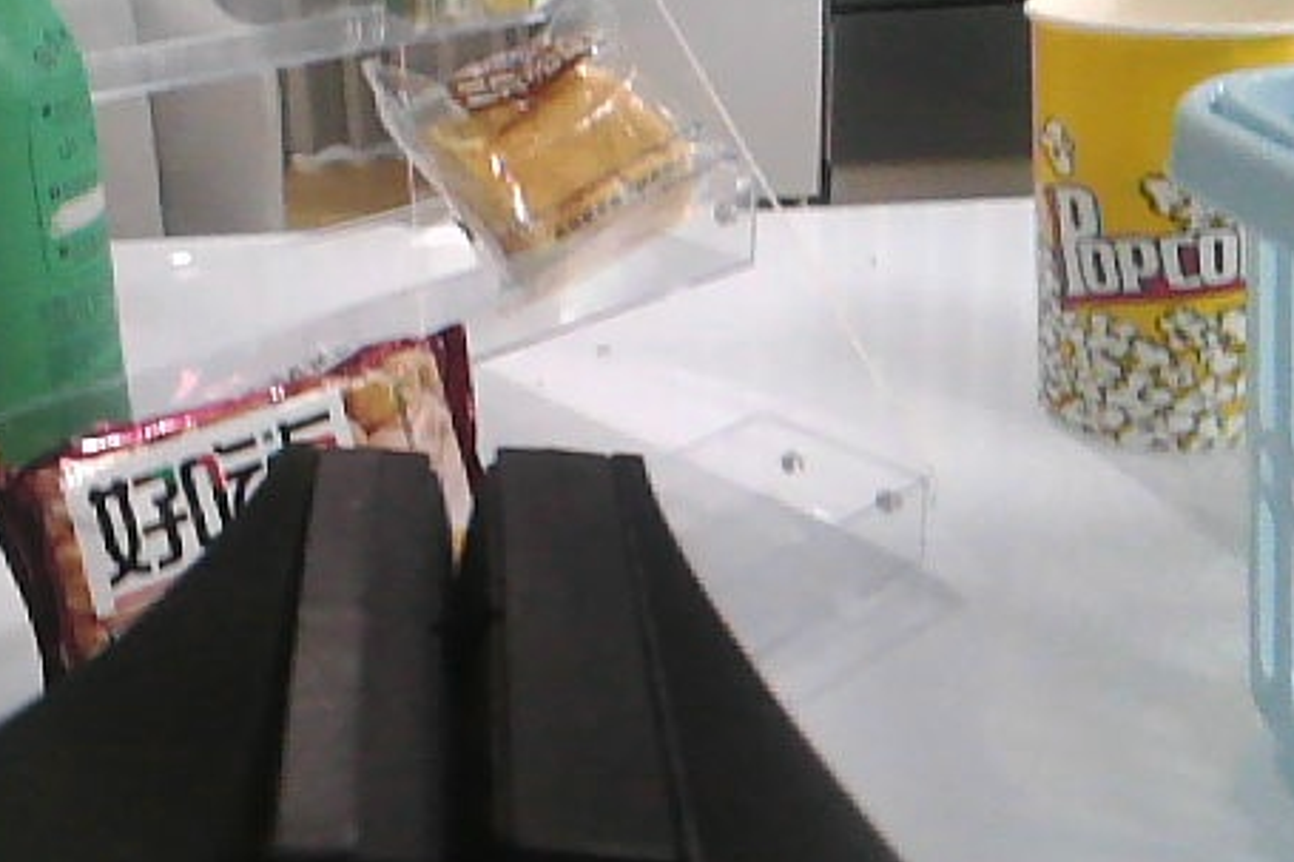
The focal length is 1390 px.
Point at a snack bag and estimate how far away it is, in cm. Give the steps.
Pixel: (558, 166)
Edge pixels: (450, 203), (621, 66)
Span in the image = √((621 − 450)² + (203 − 66)²) = 219 px
Physical span ≈ 8.5 cm
Distance = focal length × physical span ÷ span in the image = 1390 × 8.5 ÷ 219 = 53.9 cm
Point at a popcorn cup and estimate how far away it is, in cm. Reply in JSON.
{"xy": [1139, 265], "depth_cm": 56.2}
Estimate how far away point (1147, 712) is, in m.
0.428
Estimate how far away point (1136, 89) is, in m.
0.541
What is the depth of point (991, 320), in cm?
73.7
